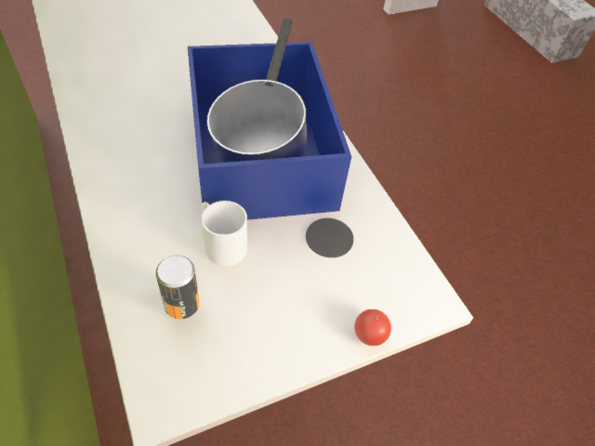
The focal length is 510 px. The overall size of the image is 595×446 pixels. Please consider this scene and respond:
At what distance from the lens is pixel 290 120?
3.785 feet

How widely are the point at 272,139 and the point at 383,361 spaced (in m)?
1.017

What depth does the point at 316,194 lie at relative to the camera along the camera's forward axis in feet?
3.562

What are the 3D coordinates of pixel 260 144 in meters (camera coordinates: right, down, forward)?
(-0.082, -0.175, 1.140)

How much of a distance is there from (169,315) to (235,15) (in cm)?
106.1

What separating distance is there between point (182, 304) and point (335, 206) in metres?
0.405

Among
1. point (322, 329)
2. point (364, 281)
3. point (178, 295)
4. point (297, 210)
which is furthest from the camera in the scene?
point (297, 210)

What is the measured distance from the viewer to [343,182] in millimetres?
1071

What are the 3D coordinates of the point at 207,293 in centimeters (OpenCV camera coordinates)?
(-17.4, 13.6, 99.2)

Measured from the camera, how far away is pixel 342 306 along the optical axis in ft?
3.271

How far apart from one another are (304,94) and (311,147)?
17.5 cm

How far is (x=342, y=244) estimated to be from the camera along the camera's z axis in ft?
3.556

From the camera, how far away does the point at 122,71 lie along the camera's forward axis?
1396 millimetres

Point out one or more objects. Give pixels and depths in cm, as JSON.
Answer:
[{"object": "can", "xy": [178, 286], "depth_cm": 86.1}, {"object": "pot", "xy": [260, 116], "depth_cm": 117.5}, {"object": "coaster", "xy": [329, 238], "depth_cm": 109.2}, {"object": "mug", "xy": [224, 224], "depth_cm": 106.0}]

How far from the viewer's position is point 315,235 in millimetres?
1094

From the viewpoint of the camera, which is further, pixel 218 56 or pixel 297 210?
pixel 218 56

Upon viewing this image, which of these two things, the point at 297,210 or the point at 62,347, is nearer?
the point at 297,210

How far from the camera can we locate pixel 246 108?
1143 millimetres
